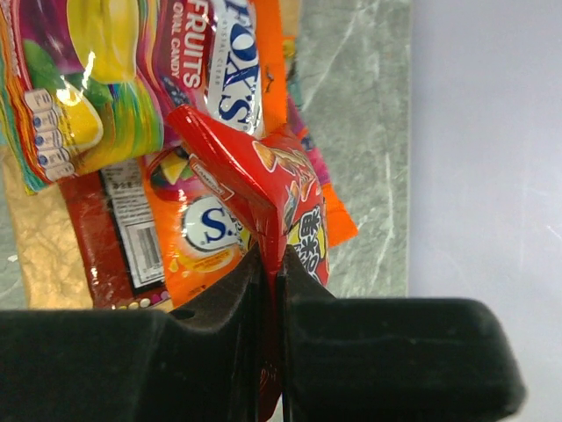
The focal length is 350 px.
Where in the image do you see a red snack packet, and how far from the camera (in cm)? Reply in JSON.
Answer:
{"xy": [263, 176], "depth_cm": 11.4}

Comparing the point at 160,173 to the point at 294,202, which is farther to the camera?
the point at 160,173

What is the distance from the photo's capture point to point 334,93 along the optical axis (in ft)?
1.117

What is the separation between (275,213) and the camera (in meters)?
0.114

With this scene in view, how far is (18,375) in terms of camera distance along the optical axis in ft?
0.098

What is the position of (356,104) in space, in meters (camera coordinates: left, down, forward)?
(-0.073, -0.109, 0.361)

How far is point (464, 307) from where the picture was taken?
0.035 m

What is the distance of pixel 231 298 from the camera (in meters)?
0.086

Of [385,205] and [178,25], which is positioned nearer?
[178,25]

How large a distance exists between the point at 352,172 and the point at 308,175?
0.212m

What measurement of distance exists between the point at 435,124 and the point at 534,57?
0.122 metres

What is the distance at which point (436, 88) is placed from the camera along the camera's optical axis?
0.436 metres

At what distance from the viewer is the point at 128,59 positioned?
14.5 centimetres

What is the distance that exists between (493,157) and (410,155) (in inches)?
3.63

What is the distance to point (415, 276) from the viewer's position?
48.4 cm

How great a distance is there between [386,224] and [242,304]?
0.352 meters

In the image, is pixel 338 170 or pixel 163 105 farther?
pixel 338 170

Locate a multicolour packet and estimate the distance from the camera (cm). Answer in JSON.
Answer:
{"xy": [79, 97], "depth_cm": 13.8}

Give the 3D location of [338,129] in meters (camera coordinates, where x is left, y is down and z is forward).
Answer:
(-0.051, -0.079, 0.348)
